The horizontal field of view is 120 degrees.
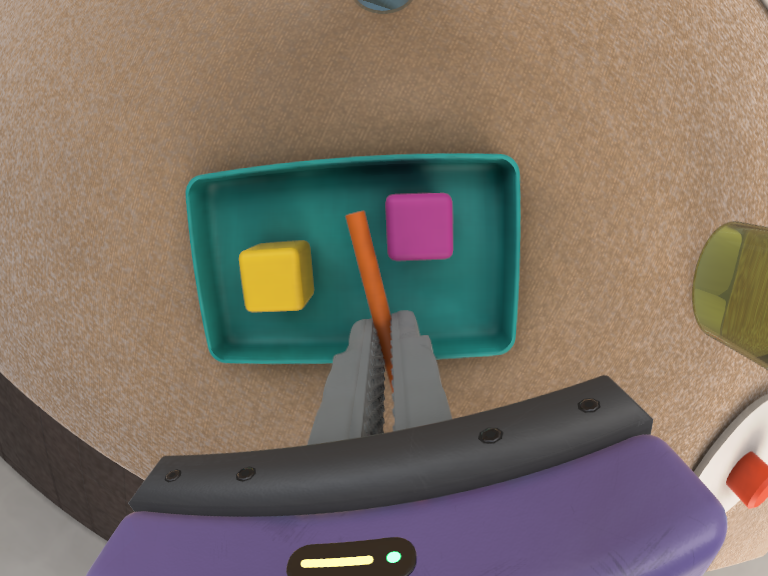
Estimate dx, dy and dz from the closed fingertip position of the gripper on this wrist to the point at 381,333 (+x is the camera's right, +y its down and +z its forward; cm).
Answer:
(-0.3, -0.3, -1.0)

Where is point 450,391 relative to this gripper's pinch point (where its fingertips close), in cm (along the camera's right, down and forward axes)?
(4.2, 4.4, 5.0)

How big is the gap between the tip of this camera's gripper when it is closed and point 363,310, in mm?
37

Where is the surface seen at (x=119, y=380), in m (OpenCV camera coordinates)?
(-0.215, 0.075, 0.238)

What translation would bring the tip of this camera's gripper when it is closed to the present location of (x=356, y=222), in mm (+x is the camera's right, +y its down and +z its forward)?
(-14, -54, -23)

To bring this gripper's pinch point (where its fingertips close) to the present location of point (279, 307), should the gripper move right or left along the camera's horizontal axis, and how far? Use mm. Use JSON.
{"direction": "left", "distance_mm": 55}

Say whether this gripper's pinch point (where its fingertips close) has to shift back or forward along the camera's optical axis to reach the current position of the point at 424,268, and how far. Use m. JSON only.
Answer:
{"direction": "forward", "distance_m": 0.026}

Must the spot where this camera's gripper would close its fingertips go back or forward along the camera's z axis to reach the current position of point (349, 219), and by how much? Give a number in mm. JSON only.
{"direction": "back", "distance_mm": 23}

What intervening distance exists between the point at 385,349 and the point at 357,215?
65 mm

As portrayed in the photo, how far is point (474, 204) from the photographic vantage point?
200 millimetres

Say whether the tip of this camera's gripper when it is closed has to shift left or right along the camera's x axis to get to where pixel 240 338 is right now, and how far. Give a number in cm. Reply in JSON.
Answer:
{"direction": "left", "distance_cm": 9.4}

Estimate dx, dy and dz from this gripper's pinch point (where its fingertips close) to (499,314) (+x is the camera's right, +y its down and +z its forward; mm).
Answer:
(68, -9, 30)

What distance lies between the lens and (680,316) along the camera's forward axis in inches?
8.64

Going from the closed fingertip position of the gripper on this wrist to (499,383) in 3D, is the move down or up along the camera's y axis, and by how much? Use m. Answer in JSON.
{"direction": "down", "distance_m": 0.039}

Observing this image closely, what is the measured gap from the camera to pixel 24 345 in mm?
235

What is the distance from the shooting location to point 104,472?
4.263ft

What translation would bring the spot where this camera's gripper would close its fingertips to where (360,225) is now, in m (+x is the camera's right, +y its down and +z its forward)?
(-0.012, -0.053, -0.023)

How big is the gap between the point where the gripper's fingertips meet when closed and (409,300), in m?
0.04
